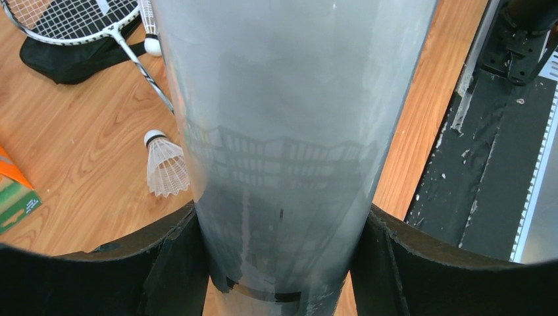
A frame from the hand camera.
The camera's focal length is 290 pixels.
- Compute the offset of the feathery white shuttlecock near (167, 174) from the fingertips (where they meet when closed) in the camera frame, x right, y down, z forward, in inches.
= (-5.0, -0.1, 6.4)
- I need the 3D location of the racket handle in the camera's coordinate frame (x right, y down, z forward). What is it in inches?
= (-8.9, -6.7, 14.6)
